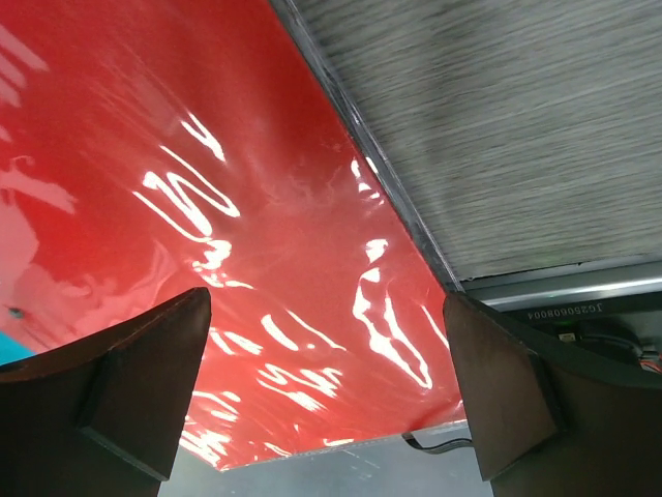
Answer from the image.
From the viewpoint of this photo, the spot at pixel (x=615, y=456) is 6.2 cm away.
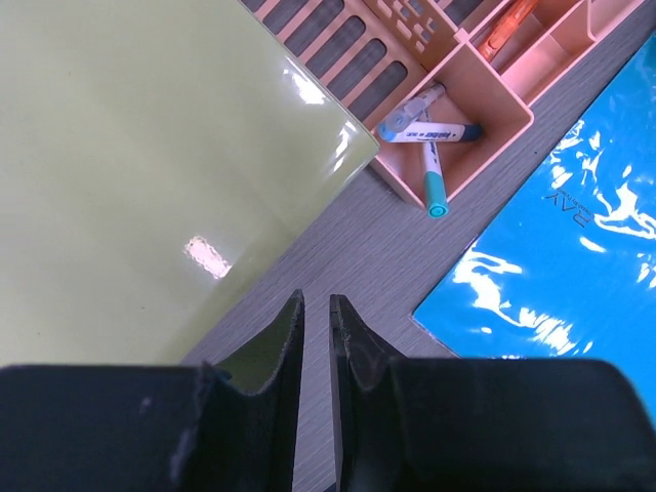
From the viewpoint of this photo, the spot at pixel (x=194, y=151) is 14.4 cm away.
